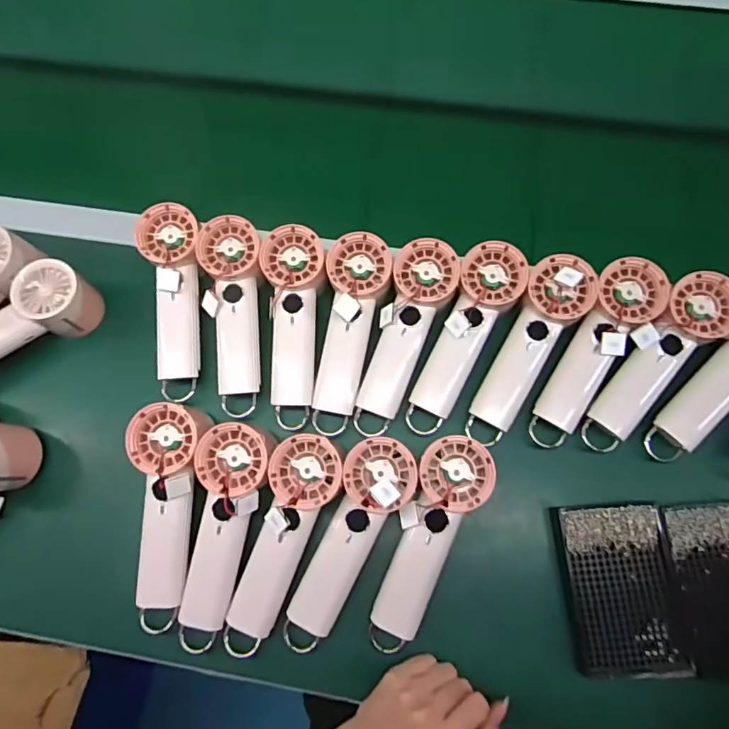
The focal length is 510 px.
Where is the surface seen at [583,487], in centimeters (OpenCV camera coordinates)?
(21.0, 11.8, 49.1)

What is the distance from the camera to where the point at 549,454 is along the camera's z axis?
50.0 centimetres

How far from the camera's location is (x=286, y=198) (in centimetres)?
75.8

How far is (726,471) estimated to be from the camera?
1.554ft

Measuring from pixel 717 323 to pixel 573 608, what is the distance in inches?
11.45

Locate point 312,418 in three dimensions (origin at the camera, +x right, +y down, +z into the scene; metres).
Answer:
(-0.050, 0.052, 0.496)

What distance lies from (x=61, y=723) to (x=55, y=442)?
31.4 cm

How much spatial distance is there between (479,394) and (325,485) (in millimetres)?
173

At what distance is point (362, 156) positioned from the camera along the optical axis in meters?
0.74

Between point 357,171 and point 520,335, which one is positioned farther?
point 357,171

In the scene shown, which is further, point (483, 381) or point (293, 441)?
point (483, 381)

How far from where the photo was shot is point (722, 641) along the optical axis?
0.43 m

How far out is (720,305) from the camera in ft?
1.57

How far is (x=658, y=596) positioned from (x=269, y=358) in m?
0.41

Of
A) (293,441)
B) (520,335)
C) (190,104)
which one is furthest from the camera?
(190,104)

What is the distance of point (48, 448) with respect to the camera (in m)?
0.51

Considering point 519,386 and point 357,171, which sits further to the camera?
point 357,171

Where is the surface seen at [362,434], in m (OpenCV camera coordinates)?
(-0.002, 0.067, 0.491)

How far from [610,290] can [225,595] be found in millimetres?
450

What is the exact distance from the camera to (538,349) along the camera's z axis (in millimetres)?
479

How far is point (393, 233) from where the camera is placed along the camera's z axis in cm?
77.2

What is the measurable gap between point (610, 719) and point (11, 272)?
2.271ft

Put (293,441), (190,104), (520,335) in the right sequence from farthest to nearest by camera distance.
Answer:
(190,104) → (520,335) → (293,441)
